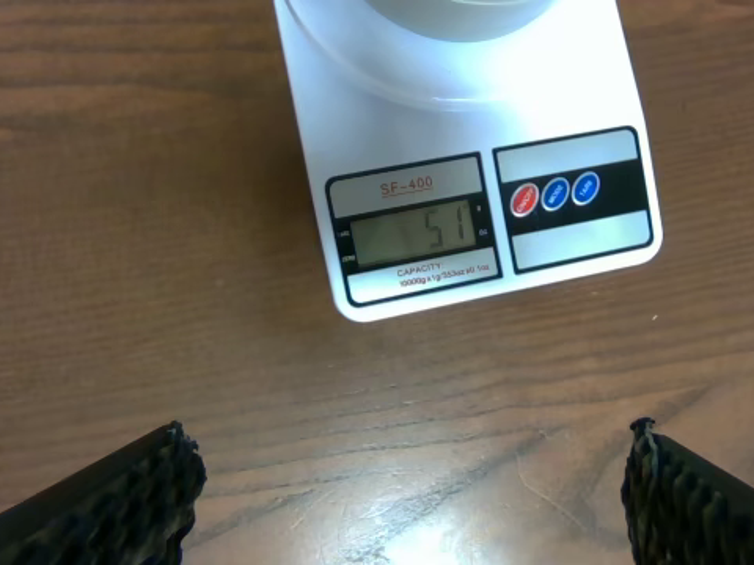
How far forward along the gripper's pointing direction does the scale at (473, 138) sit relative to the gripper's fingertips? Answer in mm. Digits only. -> 153
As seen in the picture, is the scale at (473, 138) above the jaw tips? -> yes
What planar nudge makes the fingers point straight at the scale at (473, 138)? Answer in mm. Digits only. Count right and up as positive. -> +25, +32
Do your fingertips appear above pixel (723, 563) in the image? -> yes
